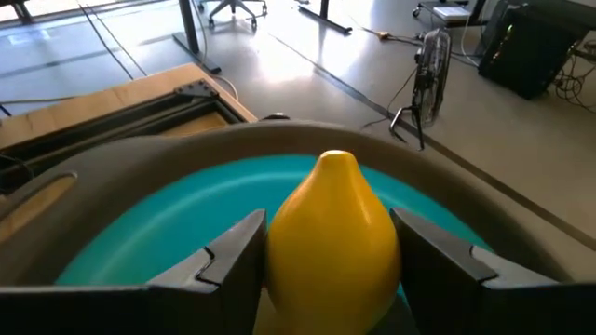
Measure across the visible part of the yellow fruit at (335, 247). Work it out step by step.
Physical span ≈ 4.0 cm
Endpoints: (266, 238), (399, 256)
Span in the image = √((399 - 266)² + (256 - 238)²) = 134 px
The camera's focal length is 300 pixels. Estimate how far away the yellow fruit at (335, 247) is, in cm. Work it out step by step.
Depth = focal length × physical span / span in the image = 300 × 4.0 / 134 = 9.0 cm
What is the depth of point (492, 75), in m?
2.369
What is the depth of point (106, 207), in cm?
12.0
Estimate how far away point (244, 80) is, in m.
2.172
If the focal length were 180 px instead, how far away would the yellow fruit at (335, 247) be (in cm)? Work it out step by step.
Depth = focal length × physical span / span in the image = 180 × 4.0 / 134 = 5.4 cm
